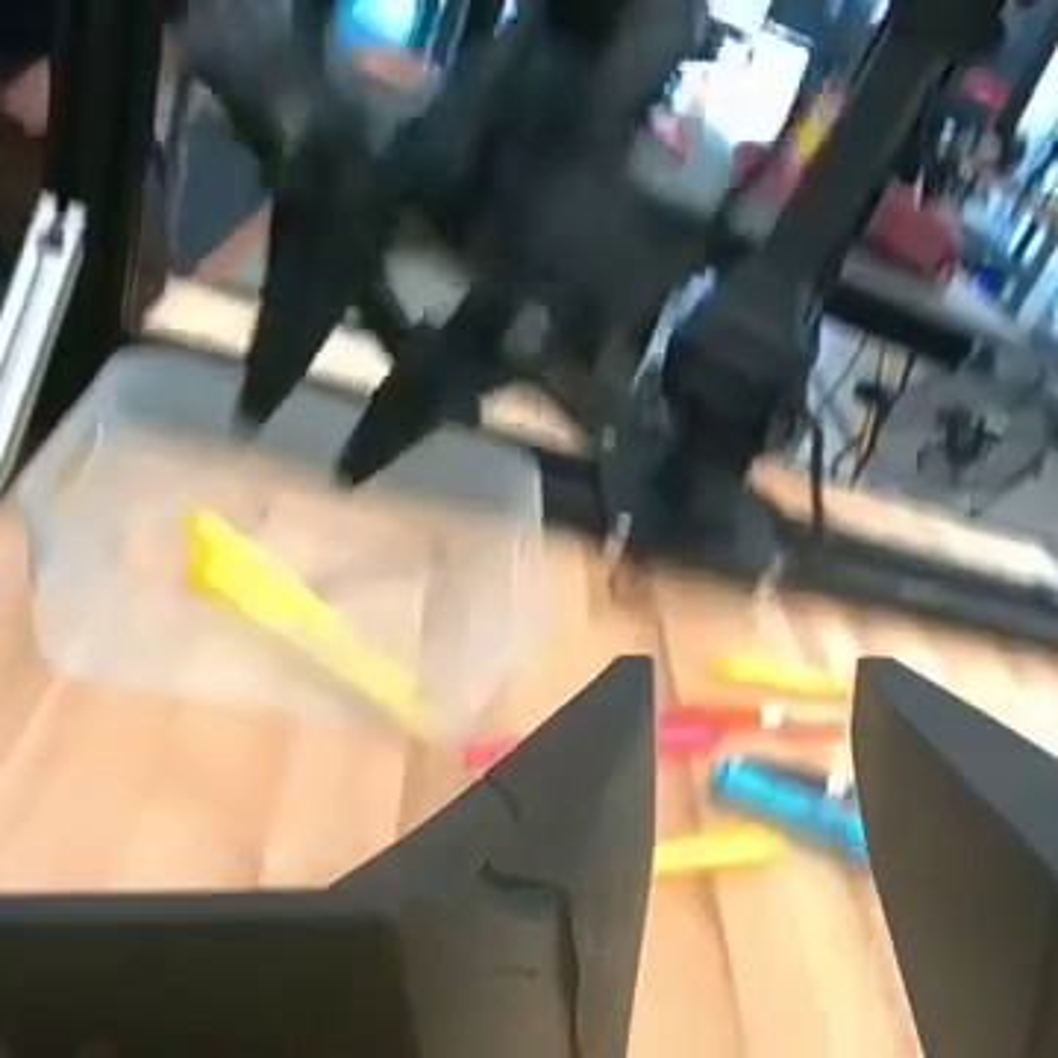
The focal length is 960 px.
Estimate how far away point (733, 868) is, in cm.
42.8
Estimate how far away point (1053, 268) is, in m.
4.651
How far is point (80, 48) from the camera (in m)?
0.412
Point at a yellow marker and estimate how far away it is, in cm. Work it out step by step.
Position in the image: (301, 624)
Edge pixels: (190, 543), (420, 696)
Span in pixels = √((420 − 190)² + (696 − 543)²) = 276 px
Actual span ≈ 12.8 cm
Depth = focal length × actual span / span in pixels = 960 × 12.8 / 276 = 44.5 cm
